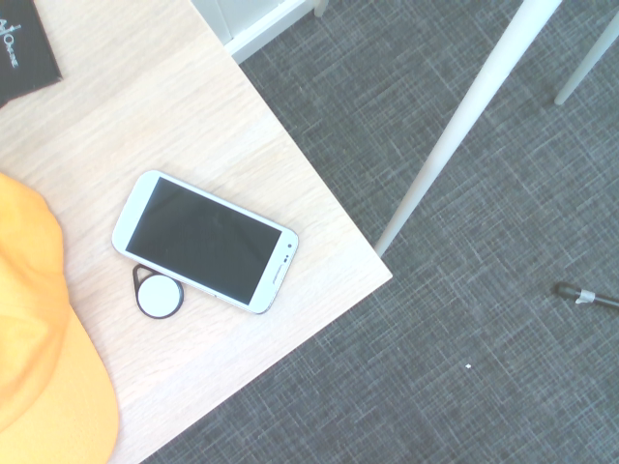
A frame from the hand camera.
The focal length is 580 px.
Q1. Roughly where is the round tag relative to the camera, in millimetres? Use x forward, y right, z up for the axes and give x, y, z.
A1. [435, -111, -51]

Q2. Express the location of the white phone relative to the camera as a 3D vector in millimetres, with the axes being x forward, y right, z up.
A2. [432, -77, -12]

